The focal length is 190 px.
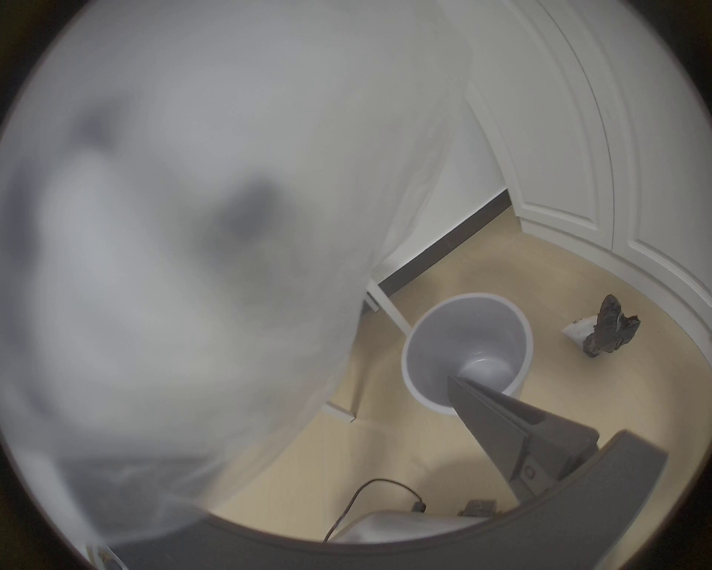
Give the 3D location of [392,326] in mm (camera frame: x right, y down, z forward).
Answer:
(153, 166, 776)

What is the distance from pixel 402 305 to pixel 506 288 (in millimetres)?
428

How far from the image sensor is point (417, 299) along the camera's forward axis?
79.8 centimetres

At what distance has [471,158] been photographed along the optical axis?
0.668 m

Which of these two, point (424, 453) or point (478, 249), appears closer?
point (424, 453)

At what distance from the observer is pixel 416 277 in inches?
35.86

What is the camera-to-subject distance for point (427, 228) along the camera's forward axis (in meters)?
0.808

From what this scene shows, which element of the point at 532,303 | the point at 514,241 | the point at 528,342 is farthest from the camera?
the point at 514,241

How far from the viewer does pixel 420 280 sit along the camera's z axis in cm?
87.8

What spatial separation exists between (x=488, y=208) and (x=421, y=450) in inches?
39.71

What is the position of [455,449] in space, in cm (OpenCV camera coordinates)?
(23.4, 38.0, 32.9)

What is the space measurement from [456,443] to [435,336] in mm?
273

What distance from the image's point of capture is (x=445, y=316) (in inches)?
15.21

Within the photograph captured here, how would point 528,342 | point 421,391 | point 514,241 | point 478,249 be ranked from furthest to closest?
point 478,249 > point 514,241 > point 421,391 > point 528,342

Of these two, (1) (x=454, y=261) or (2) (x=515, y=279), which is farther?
(1) (x=454, y=261)

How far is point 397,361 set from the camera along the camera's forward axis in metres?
0.636

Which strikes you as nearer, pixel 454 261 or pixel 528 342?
pixel 528 342

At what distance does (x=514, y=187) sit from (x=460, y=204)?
28.1cm

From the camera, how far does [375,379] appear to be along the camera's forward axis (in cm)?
63.7

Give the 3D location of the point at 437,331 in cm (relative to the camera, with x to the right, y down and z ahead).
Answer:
(18.1, 10.1, 39.9)

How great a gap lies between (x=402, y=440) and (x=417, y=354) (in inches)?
10.99

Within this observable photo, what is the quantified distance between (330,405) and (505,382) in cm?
48.2

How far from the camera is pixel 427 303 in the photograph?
0.745m
